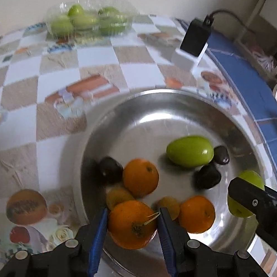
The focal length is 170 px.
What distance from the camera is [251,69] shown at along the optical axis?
0.399 meters

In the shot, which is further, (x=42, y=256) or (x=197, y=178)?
(x=197, y=178)

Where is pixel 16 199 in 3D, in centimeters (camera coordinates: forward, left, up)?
(14.4, 13.5, -6.2)

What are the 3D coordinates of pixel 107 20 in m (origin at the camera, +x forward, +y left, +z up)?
(0.273, 0.055, 0.235)

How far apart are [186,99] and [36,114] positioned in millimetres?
200

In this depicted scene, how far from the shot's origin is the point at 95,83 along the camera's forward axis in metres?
0.238

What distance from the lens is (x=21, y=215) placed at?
138 mm

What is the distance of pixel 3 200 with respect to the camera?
0.139 m

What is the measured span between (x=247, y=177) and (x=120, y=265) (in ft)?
0.457

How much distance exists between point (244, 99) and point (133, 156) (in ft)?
0.912

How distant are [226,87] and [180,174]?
0.747 ft

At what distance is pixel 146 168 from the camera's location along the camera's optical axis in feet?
0.524

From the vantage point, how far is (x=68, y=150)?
0.602 ft

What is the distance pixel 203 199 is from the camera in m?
0.156

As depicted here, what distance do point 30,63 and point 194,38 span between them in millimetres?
286

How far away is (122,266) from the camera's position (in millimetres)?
112

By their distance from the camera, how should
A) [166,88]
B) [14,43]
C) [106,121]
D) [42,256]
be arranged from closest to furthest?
1. [42,256]
2. [106,121]
3. [166,88]
4. [14,43]

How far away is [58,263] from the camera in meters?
0.052

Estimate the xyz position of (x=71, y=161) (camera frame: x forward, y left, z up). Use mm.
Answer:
(179, 74, -24)

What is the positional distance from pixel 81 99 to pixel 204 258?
0.724 ft

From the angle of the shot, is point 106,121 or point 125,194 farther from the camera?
point 106,121

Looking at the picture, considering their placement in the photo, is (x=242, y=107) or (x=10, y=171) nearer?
(x=10, y=171)

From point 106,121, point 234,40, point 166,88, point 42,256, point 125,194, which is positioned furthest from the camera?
point 234,40
